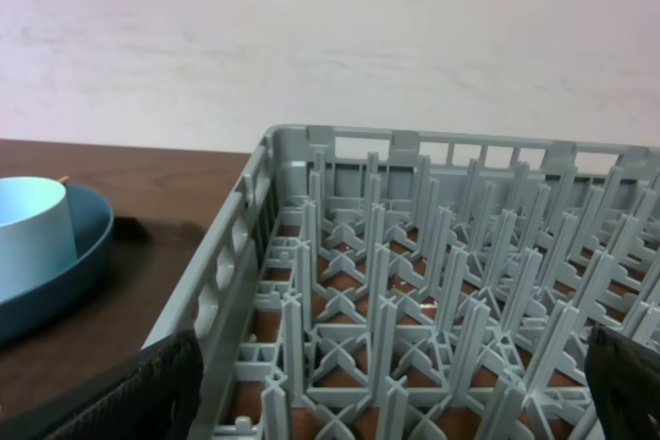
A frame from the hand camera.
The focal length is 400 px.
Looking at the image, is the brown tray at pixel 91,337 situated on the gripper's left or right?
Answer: Confirmed: left.
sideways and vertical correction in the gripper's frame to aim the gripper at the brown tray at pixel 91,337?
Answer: It's 21.5 centimeters to the left and 12.7 centimeters down in the gripper's frame.
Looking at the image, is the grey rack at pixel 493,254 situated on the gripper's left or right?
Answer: Confirmed: right.
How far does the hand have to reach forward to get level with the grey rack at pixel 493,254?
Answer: Roughly 23.4 centimeters.
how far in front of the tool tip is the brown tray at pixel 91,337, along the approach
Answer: Around 15.0 centimeters to go.
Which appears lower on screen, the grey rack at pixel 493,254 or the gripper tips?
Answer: The gripper tips are lower in the image.
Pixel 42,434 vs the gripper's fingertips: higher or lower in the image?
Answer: In the image, pixel 42,434 appears lower than the gripper's fingertips.
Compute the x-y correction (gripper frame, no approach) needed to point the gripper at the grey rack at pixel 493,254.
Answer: Aligning the claw with the grey rack at pixel 493,254 in the end effector's frame takes 9.4 centimeters to the right and 10.3 centimeters down.
